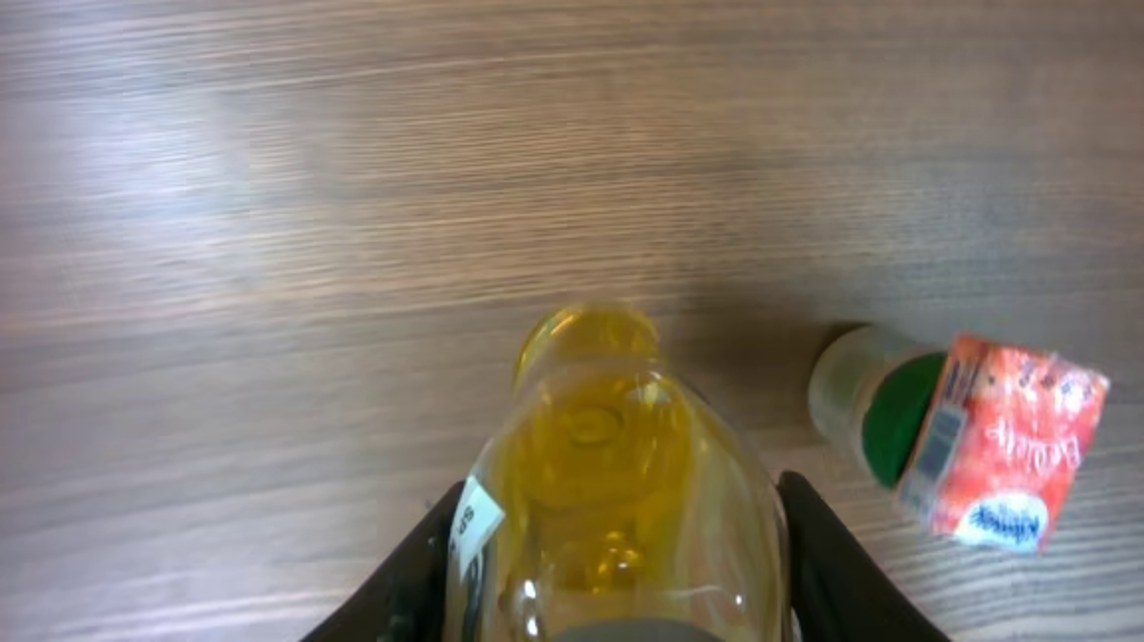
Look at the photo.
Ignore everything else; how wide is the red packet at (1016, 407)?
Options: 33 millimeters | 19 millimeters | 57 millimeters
57 millimeters
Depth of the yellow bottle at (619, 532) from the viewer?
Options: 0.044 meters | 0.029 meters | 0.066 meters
0.066 meters
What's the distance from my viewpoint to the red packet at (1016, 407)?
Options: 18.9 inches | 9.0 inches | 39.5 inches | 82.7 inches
9.0 inches
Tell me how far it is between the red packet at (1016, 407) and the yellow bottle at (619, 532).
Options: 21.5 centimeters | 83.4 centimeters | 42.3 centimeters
21.5 centimeters
